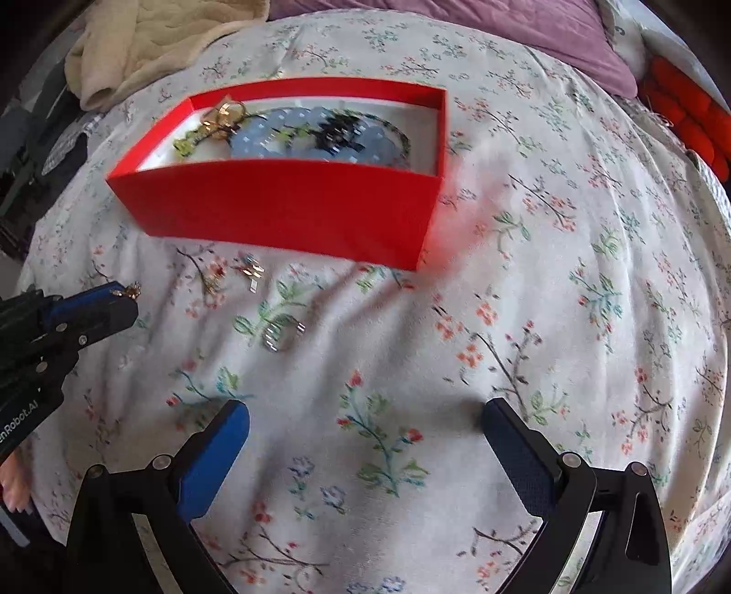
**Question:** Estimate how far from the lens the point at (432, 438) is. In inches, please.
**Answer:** 4.1 inches.

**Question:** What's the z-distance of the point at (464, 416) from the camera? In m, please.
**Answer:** 0.106 meters.

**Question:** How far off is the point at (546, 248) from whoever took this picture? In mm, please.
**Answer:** 132 millimeters.

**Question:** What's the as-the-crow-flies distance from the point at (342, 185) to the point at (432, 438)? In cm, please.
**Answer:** 10.1 centimeters.

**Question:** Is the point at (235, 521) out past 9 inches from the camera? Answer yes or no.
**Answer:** No.

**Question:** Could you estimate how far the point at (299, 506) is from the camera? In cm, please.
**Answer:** 9.5 centimeters.

